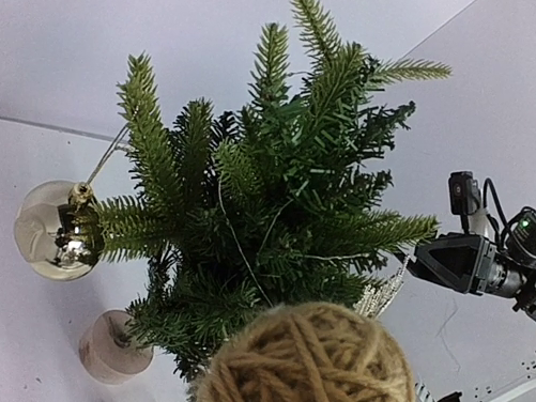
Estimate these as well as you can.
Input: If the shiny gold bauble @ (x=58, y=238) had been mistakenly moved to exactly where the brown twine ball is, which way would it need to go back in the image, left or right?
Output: left
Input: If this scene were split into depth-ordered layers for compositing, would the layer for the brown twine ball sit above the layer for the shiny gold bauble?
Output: yes
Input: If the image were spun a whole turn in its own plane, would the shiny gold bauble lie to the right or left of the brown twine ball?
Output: left
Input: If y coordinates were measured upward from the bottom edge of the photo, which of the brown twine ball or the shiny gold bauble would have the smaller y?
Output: the brown twine ball
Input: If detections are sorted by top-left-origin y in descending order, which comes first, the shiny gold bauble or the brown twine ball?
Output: the brown twine ball
